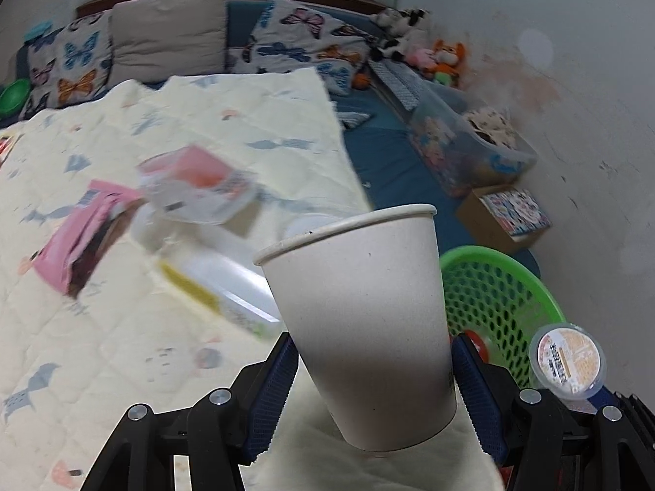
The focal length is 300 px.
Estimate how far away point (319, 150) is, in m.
0.380
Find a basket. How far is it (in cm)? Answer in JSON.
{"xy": [496, 291], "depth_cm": 47.4}
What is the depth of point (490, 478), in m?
0.200
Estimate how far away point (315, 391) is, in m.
0.209
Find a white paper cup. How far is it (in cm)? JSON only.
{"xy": [364, 321], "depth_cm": 8.9}
